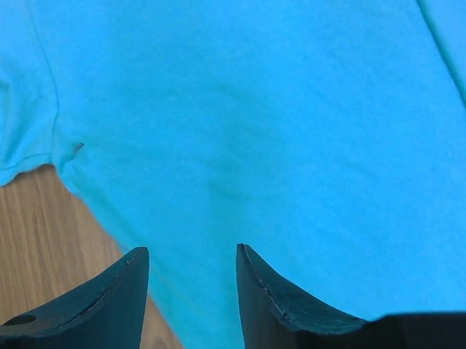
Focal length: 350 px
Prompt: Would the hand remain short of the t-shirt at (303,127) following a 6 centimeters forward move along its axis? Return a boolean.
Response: True

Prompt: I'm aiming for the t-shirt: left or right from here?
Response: Right

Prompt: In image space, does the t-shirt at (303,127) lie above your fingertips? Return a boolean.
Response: True

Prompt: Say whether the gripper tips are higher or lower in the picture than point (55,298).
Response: Higher

